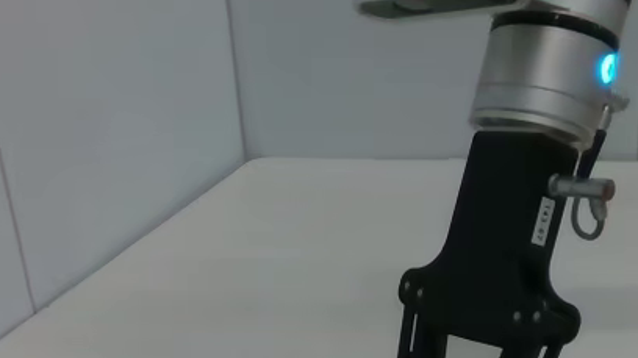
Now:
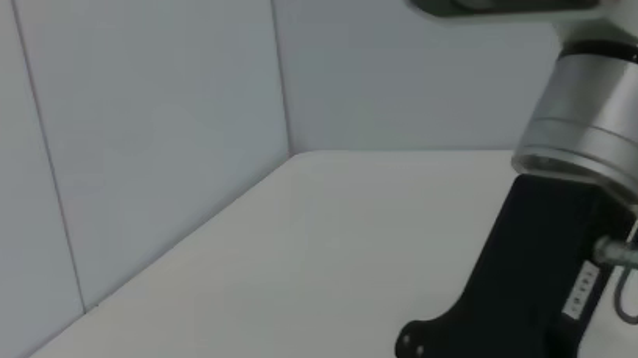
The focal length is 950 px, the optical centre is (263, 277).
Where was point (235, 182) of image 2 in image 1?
[189, 186]
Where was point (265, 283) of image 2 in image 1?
[215, 286]
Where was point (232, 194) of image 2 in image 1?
[185, 198]
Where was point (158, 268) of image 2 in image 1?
[110, 270]
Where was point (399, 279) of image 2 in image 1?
[347, 283]
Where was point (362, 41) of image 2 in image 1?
[316, 50]
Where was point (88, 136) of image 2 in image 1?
[40, 137]
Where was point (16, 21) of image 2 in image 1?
out of view
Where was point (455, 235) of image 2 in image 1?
[404, 241]
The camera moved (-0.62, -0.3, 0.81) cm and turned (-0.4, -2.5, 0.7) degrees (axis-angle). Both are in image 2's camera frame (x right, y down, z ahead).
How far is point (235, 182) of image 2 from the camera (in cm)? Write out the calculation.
Match in image 1: (189, 186)
Lens distortion: small
Without the rotation = (189, 186) rotated by (0.4, 2.5, -0.7) degrees = (229, 180)
Disparity in x = 229 - 235 = -6 px, too small to triangulate
Depth ≈ 89.0 cm
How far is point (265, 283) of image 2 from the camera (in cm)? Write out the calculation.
Match in image 1: (215, 286)
Lens distortion: small
Without the rotation = (215, 286) rotated by (0.4, 2.5, -0.7) degrees = (257, 280)
Disparity in x = 257 - 265 = -8 px, too small to triangulate
Depth ≈ 70.7 cm
